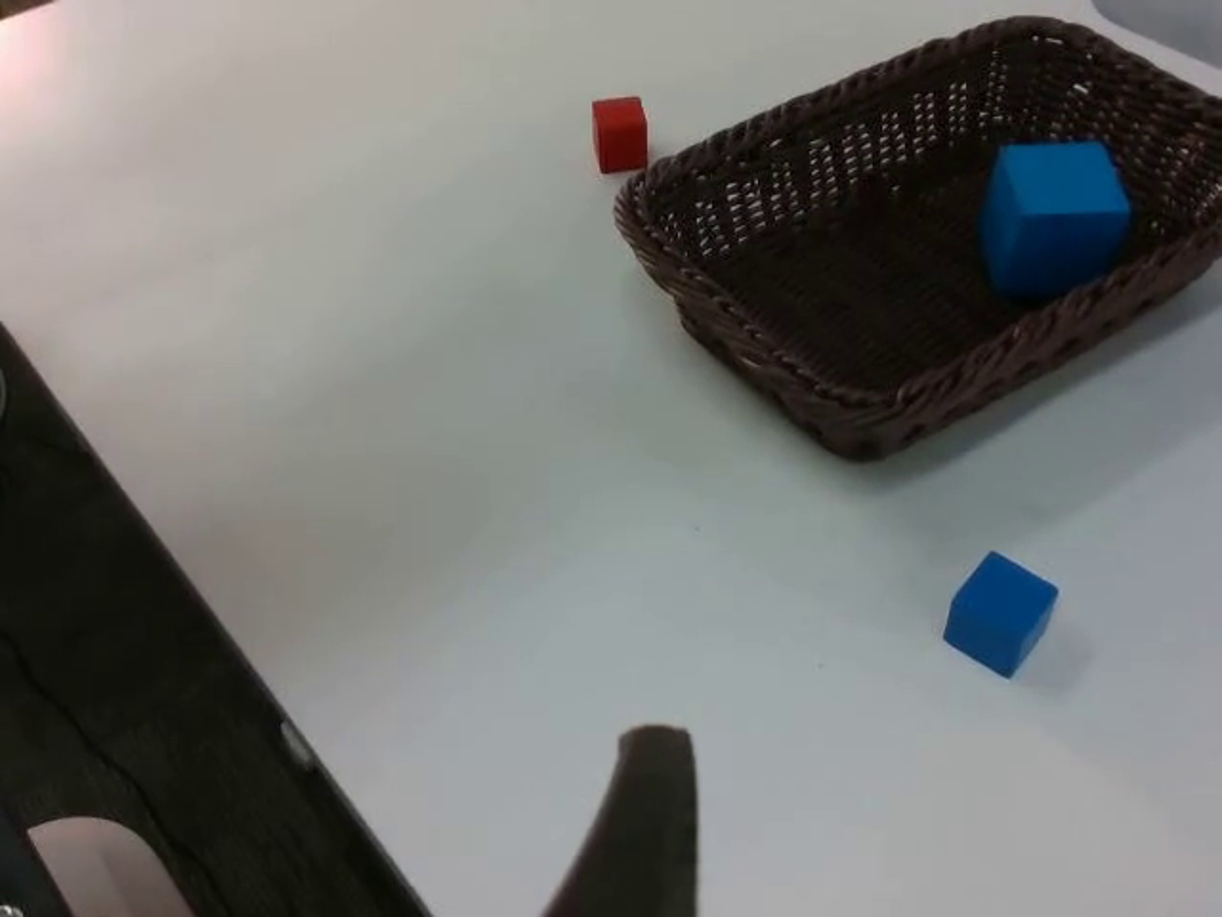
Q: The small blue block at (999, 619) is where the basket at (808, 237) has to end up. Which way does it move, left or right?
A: Right
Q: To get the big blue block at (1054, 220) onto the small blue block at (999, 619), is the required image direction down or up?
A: Down
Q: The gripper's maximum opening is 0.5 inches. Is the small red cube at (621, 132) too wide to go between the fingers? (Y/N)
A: Y
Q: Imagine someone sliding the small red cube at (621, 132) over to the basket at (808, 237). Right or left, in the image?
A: Right
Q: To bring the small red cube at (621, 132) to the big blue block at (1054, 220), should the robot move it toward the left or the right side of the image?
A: Right
